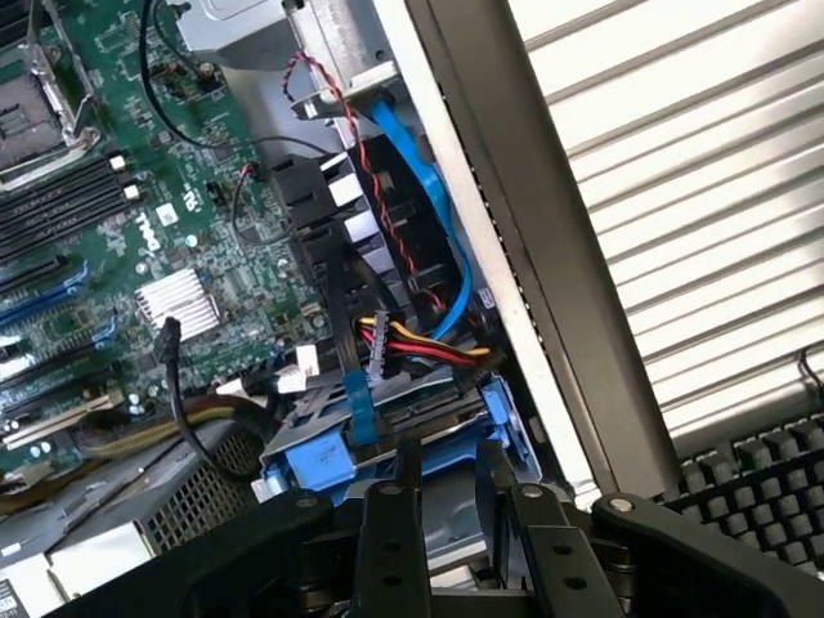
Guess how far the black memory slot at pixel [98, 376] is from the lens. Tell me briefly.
Estimated at 36.2 cm.

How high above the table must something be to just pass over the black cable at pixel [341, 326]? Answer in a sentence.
Its top is 20.2 cm up.

